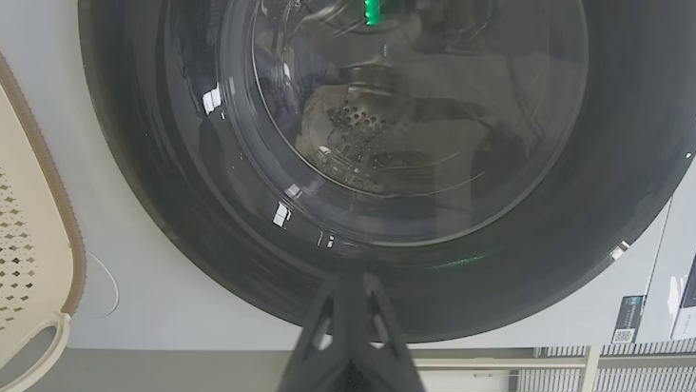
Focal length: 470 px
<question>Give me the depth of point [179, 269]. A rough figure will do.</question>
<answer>about 500 mm</answer>
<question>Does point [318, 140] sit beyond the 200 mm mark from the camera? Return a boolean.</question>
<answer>true</answer>
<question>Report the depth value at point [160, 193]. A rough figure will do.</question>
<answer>about 418 mm</answer>
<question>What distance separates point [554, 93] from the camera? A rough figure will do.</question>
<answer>about 383 mm</answer>
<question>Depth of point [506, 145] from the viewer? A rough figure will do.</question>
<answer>about 406 mm</answer>
